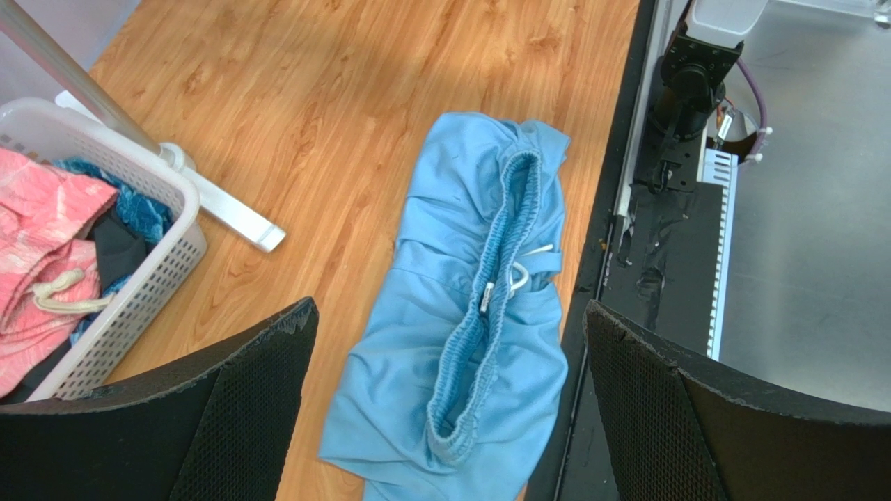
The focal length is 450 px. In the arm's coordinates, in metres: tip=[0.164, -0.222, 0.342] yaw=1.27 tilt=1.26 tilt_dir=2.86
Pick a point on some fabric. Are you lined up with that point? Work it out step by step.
Fabric: pixel (443, 409)
Going straight down, the gripper lands at: (464, 395)
Error right in the picture ~ -0.018 m
Error up in the picture ~ -0.014 m
Picture right, in the arm's axes = (cos(yaw), sin(yaw)) = (cos(1.27), sin(1.27)) = (0.296, 0.955)
Picture up, in the arm's axes = (-sin(yaw), cos(yaw)) = (-0.955, 0.296)
Move = error right * picture right + error up * picture up = -0.018 * (0.296, 0.955) + (-0.014) * (-0.955, 0.296) = (0.008, -0.021) m
New position = tip + move = (0.164, -0.222) + (0.008, -0.021) = (0.172, -0.243) m
Distance to move = sqrt(0.008**2 + (-0.021)**2) = 0.022 m
Lined up (within 0.02 m)? 0.022 >= 0.02, so no
